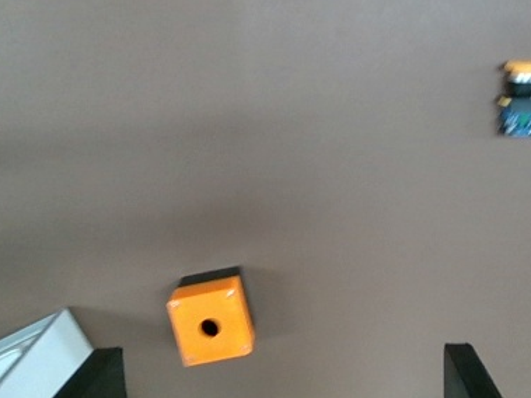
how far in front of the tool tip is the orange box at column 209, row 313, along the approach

roughly 39.2 centimetres

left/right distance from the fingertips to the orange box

left by 10.1 centimetres

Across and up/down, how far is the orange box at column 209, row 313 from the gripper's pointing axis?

left by 10.1 centimetres, down by 15.0 centimetres

